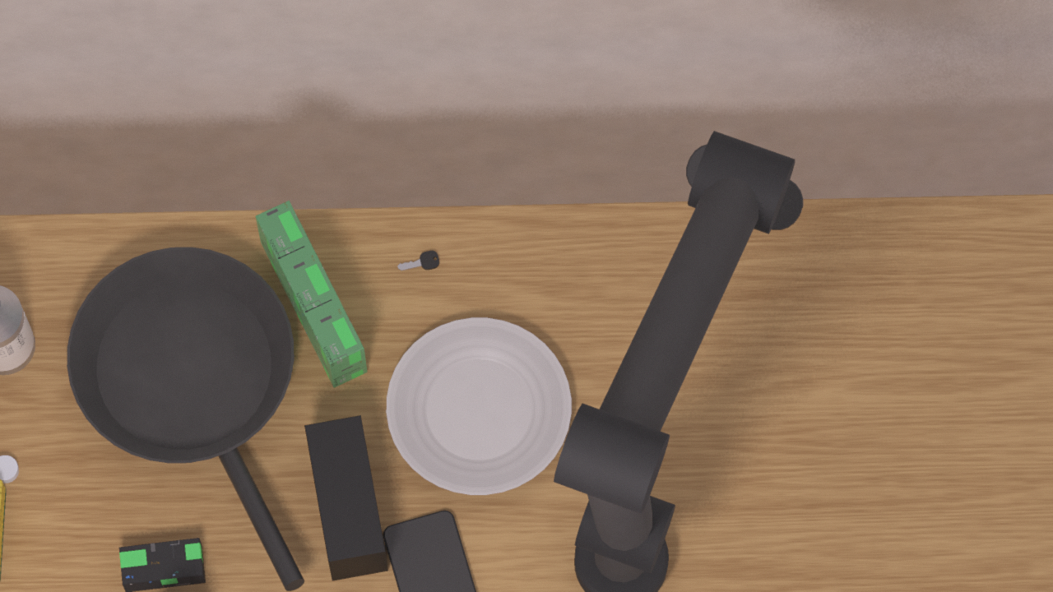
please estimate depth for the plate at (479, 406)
3.84 m
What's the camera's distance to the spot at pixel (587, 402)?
3.85 m
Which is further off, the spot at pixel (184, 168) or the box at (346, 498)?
the spot at pixel (184, 168)
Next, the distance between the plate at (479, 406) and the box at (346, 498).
0.20 m
